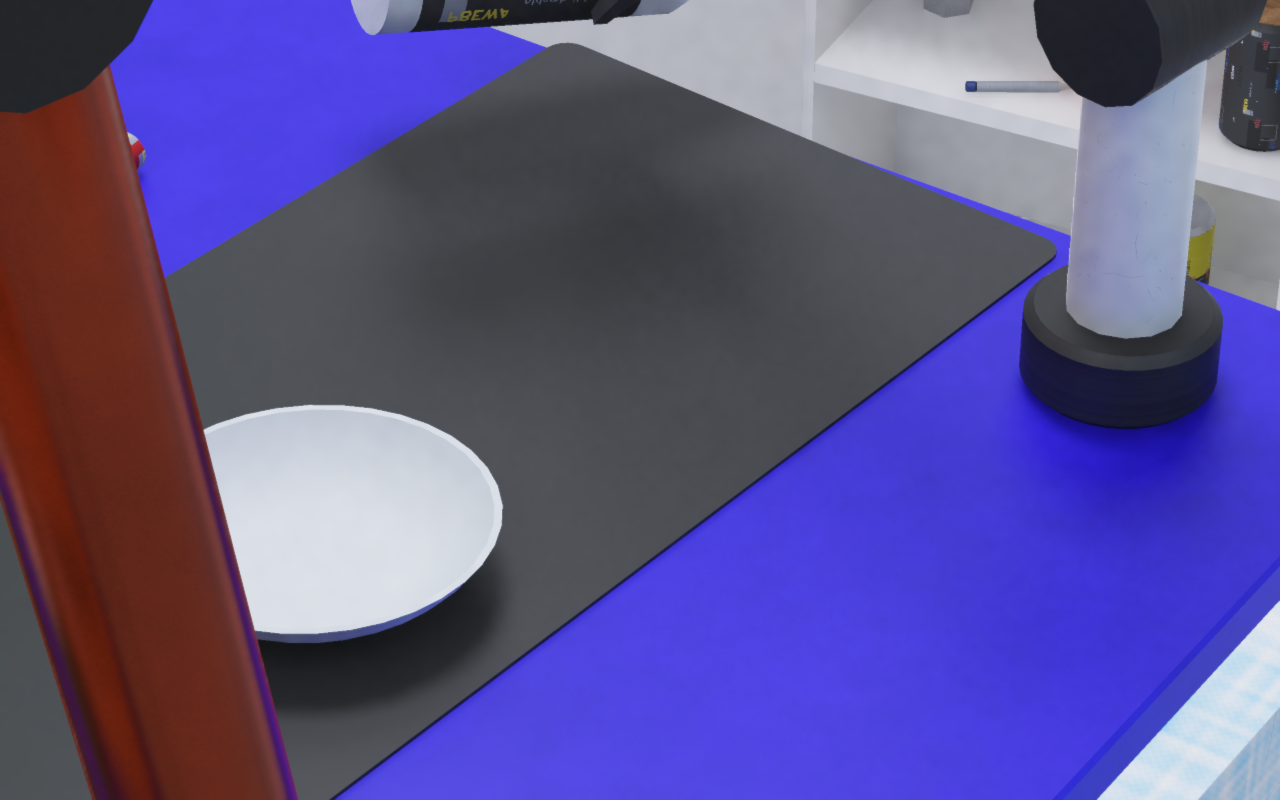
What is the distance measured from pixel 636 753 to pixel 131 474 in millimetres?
473

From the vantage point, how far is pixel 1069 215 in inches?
131.74

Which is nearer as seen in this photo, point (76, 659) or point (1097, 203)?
point (76, 659)

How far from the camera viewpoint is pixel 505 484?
59.48 inches

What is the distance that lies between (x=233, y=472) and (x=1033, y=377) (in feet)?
1.051

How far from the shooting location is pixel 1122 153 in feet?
4.884

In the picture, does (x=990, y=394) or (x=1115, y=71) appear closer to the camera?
(x=1115, y=71)

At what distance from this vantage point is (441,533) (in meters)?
1.470

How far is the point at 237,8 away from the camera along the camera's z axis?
1.819 meters

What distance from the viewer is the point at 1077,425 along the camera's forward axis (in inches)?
60.91

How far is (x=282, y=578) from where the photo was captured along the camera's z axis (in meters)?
1.455

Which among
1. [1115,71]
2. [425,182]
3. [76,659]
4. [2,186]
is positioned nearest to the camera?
[2,186]

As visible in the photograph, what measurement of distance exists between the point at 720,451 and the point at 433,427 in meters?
0.116

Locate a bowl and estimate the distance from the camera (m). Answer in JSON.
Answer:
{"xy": [349, 517], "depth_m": 1.487}

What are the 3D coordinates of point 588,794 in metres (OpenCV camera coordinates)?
(-0.018, 0.138, 1.365)

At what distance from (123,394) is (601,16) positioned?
0.771m

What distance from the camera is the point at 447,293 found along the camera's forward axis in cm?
162.0

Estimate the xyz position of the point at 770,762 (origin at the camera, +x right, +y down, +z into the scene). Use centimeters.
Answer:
(4.6, 12.8, 137.9)
